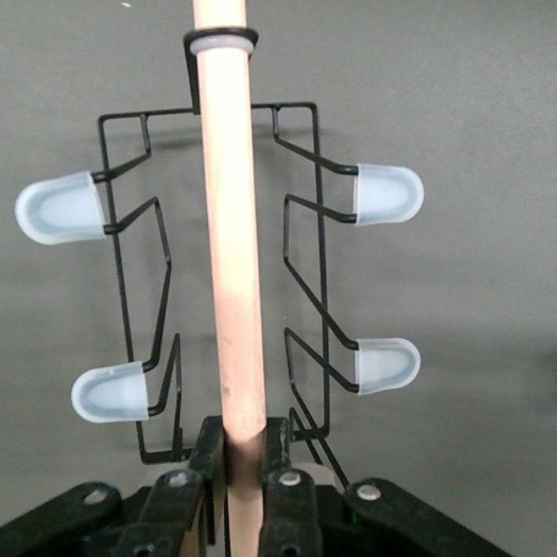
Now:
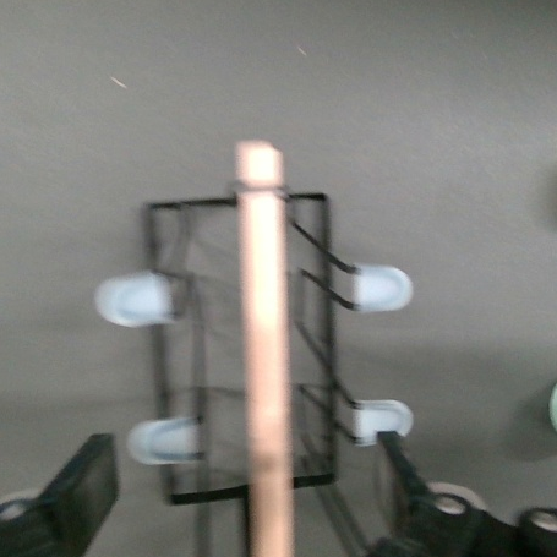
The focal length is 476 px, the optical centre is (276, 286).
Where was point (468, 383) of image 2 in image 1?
[490, 332]
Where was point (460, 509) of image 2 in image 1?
on the gripper
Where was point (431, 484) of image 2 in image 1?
[448, 436]
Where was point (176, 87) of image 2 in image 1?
[186, 9]
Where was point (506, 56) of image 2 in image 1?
out of view
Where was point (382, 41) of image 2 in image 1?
out of view
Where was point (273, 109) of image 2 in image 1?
[288, 34]
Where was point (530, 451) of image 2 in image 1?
[554, 405]
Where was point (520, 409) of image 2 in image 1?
[545, 361]
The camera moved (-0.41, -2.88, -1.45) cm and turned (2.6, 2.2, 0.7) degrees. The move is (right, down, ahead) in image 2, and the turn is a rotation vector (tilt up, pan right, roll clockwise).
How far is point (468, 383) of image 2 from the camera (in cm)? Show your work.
Same point in image 1: (490, 332)
Lens distortion: small
Corrected for the turn = (490, 332) rotated by (-2.6, -2.2, -0.7) degrees = (470, 350)
Shift in y = 350 − 383 = -33 px
Pixels from centre = 350 − 286 = 64 px
Depth = (focal length × move down − pixels from centre × move ahead) ÷ shift = (476 × (-2.88) − 64 × (-1.45)) ÷ (-33) = (-1370.88 − (-92.8)) ÷ (-33) = -1278.08 ÷ (-33) = 38.7 cm
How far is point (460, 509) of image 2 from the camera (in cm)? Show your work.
Same point in image 1: it moves with the camera, so can't triangulate
Depth by eye ≈ 10.6 cm
